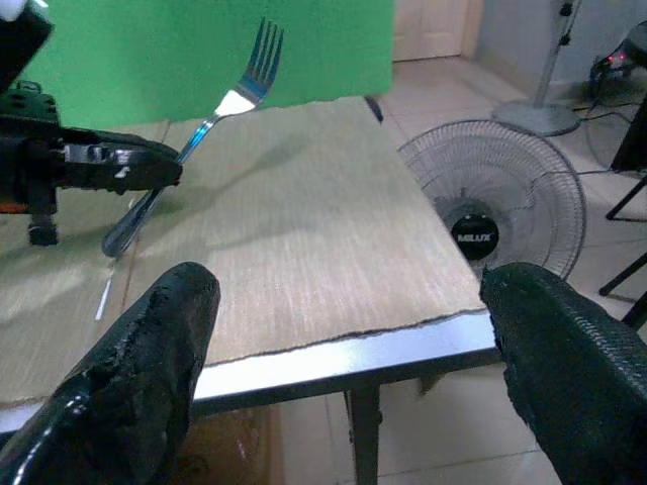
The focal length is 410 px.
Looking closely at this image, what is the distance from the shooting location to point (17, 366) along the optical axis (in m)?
0.216

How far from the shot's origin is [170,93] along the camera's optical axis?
42.3 cm

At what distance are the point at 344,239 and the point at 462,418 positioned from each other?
716 millimetres

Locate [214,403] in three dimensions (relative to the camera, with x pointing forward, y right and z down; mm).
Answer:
(199, -53, 80)

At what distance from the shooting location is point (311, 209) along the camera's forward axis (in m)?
0.302

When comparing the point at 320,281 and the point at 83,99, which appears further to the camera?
the point at 83,99

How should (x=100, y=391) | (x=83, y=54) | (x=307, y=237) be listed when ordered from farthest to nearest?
(x=83, y=54) > (x=307, y=237) > (x=100, y=391)

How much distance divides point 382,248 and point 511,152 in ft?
1.984

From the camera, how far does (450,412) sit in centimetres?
83.7

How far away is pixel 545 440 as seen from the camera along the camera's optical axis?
0.247 ft

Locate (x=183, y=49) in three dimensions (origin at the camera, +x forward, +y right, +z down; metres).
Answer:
(0.397, -0.137, -0.185)

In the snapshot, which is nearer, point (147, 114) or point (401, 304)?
point (401, 304)

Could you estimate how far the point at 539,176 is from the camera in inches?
29.50

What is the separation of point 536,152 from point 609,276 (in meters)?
0.530

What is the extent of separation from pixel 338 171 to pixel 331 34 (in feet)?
0.528

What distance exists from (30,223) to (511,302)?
0.789 ft

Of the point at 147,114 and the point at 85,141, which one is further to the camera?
the point at 147,114

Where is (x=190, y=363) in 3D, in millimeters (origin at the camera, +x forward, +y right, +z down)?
(77, -25, 23)

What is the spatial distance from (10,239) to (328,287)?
0.246 m

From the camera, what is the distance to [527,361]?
3.10 inches

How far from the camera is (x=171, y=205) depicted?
319mm

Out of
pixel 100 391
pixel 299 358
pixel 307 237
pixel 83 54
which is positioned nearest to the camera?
pixel 100 391

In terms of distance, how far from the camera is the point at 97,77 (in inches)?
15.91
